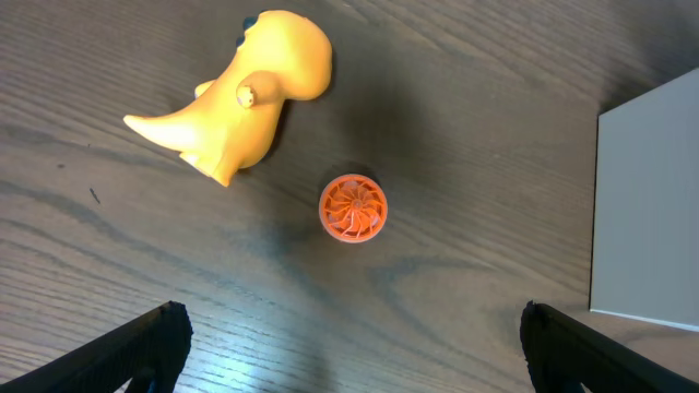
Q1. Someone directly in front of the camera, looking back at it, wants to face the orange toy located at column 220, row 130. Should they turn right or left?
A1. right

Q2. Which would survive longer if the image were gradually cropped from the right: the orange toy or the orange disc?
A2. the orange toy

